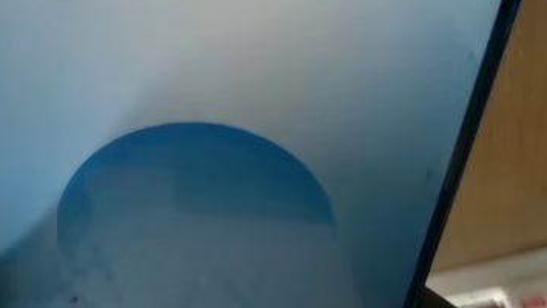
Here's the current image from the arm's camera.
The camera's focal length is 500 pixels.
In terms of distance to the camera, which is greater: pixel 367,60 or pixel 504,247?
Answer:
pixel 504,247
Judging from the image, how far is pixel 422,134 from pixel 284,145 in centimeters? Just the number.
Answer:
1.9
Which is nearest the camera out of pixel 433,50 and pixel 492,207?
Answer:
pixel 433,50
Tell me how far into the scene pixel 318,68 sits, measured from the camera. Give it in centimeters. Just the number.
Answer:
6.4
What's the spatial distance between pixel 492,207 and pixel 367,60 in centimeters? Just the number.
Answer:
33.1
